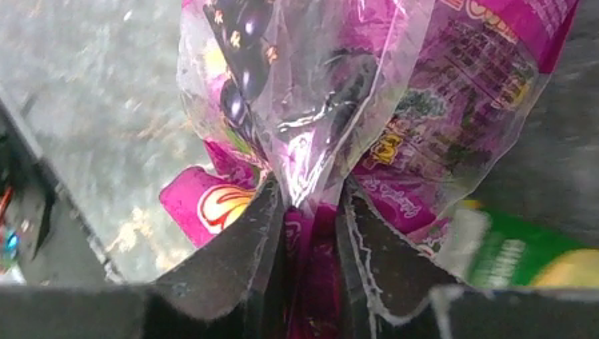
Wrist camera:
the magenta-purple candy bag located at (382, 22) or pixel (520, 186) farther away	Pixel (520, 186).
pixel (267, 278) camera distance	3 in.
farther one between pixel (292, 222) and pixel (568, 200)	Pixel (568, 200).
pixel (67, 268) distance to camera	18 in.
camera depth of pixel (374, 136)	5 in.
